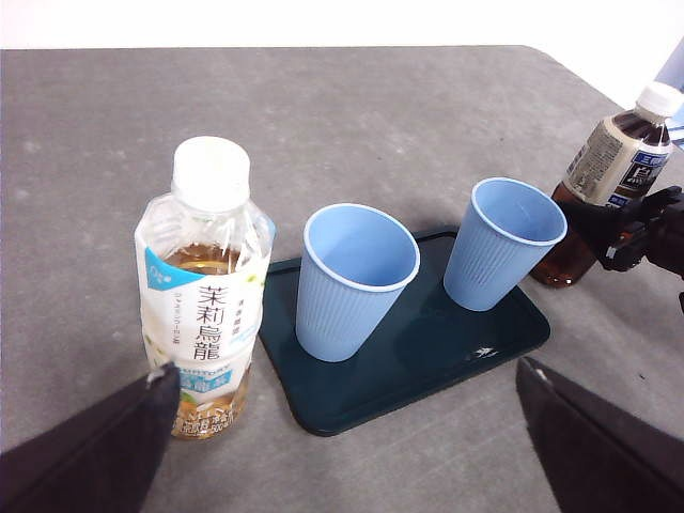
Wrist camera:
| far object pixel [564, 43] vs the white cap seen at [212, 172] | Pixel [564, 43] |
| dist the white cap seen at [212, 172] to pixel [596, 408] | 16.1 cm |
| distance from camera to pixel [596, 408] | 9.2 cm |
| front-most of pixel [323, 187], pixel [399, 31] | Pixel [323, 187] |
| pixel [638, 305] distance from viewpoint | 54.5 cm |
